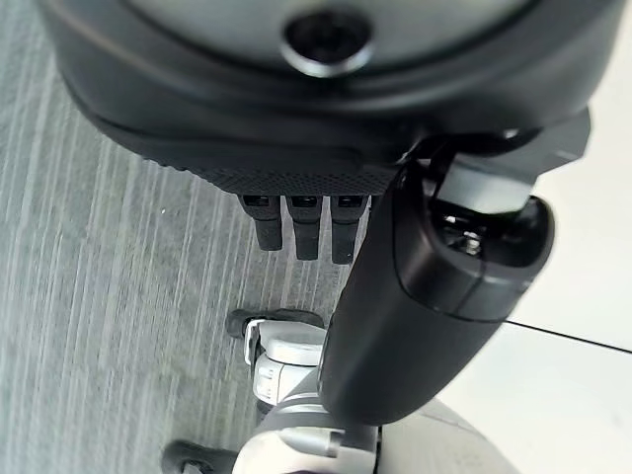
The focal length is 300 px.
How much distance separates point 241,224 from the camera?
1.790ft

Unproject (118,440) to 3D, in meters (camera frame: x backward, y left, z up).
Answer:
(-0.544, 0.387, -0.352)

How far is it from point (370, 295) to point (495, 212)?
0.105 ft

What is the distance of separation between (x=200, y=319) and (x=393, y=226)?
1.828ft

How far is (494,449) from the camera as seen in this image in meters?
0.112

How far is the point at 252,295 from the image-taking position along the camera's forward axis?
552 millimetres

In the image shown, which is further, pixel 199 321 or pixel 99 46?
pixel 199 321

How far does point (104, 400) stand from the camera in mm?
538

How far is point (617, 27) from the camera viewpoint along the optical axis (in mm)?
41

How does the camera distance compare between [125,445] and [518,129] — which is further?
[125,445]

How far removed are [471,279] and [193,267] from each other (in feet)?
1.821

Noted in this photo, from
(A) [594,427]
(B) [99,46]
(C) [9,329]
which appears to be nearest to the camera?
(B) [99,46]

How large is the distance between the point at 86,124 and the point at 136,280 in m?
0.276

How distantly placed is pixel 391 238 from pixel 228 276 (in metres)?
0.524

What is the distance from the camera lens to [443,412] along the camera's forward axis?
0.122 meters

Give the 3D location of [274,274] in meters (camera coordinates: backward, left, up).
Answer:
(-0.556, 0.105, -0.047)

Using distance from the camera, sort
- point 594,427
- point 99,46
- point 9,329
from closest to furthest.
point 99,46 < point 594,427 < point 9,329

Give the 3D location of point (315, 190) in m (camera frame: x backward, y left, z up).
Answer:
(-0.095, 0.005, 0.019)

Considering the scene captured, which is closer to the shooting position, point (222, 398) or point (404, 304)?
point (404, 304)

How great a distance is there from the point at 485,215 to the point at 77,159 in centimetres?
65.2

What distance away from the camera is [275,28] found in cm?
4.3

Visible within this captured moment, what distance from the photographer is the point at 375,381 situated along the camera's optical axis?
0.081 m

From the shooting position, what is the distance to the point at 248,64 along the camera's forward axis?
0.047m
